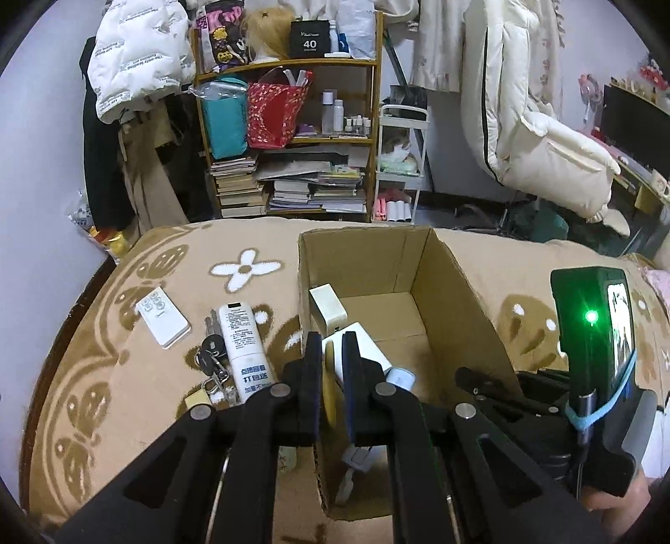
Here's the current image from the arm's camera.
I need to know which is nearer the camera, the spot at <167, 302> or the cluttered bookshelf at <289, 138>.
the spot at <167, 302>
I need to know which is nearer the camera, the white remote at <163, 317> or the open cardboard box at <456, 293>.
the open cardboard box
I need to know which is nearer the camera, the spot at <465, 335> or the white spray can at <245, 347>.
the spot at <465, 335>
